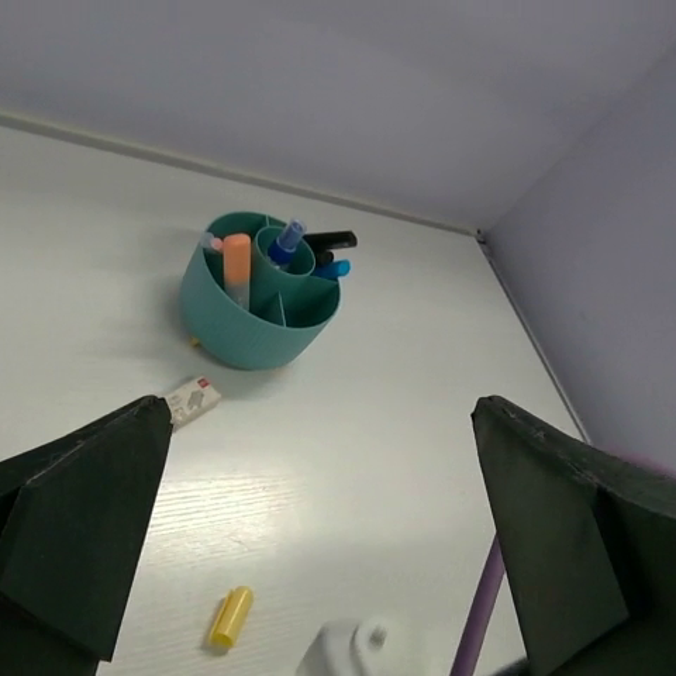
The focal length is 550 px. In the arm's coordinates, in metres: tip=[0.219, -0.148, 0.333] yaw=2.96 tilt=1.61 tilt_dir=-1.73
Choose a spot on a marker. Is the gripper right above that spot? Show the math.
Marker: at (235, 245)
Going straight down, the gripper lands at: (90, 654)
Gap right in the picture ~ 0.009 m
Gap up in the picture ~ 0.279 m
Picture right, in the arm's axes = (cos(yaw), sin(yaw)) = (cos(2.96), sin(2.96)) = (-0.984, 0.181)
Picture up, in the arm's axes = (-sin(yaw), cos(yaw)) = (-0.181, -0.984)
Move = gap right * picture right + gap up * picture up = 0.009 * (-0.984, 0.181) + 0.279 * (-0.181, -0.984) = (-0.059, -0.273) m
Target = tip + move = (0.219, -0.148) + (-0.059, -0.273) = (0.160, -0.421) m
Length of the move = sqrt((-0.059)**2 + (-0.273)**2) = 0.279 m
Lined up (within 0.02 m)? 0.279 >= 0.02, so no
